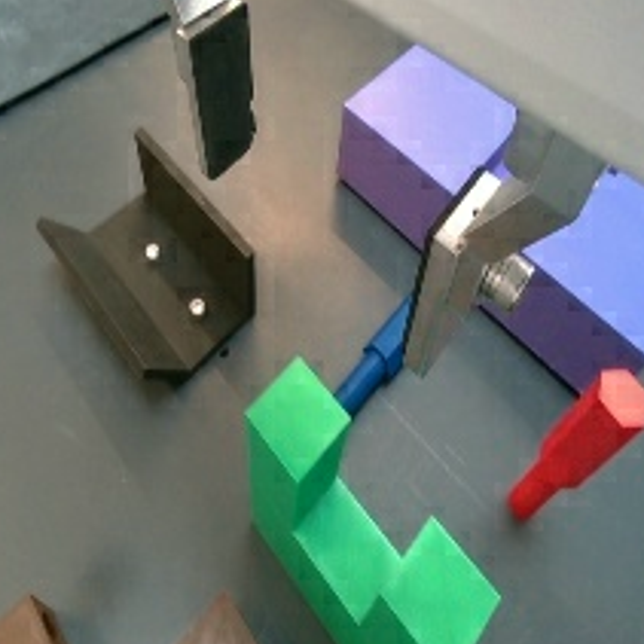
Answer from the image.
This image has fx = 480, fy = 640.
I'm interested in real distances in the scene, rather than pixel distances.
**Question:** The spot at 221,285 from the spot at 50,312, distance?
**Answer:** 4.6 inches

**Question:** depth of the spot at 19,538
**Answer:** 9.8 inches

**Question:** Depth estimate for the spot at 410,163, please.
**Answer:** 13.1 inches

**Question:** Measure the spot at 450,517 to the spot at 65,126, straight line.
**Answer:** 15.0 inches

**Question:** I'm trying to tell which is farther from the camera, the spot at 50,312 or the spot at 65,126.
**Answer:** the spot at 65,126

